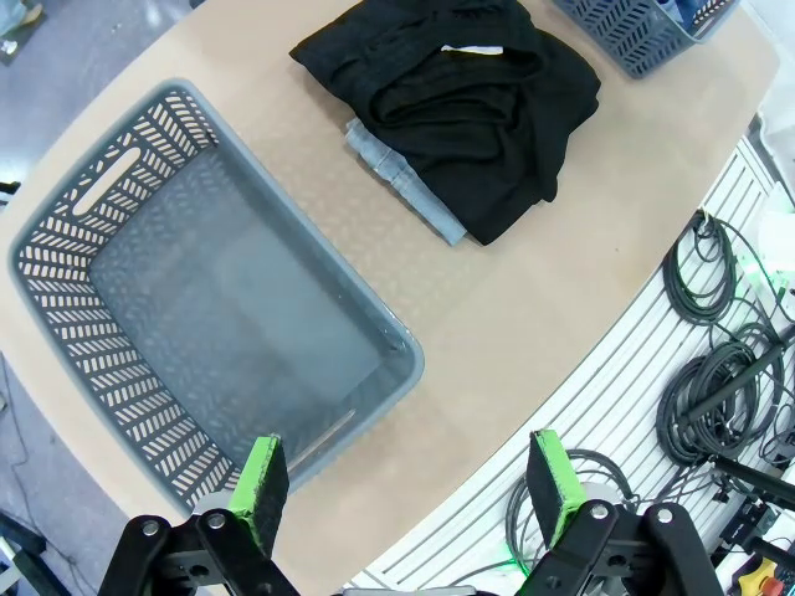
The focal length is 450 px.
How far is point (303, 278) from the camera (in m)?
0.42
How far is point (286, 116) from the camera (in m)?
0.42
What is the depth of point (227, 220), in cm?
41.3
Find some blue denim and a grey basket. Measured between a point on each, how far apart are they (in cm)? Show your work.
Blue denim: pixel (385, 160), depth ≈ 40.5 cm
Grey basket: pixel (205, 316), depth ≈ 41.0 cm
Gap in the image plane ≈ 22.8 cm
Depth gap = 41.0 − 40.5 = 0.5 cm
Total distance = √(gap in the image plane² + depth gap²) = √(22.8² + 0.5²) = 22.8 cm
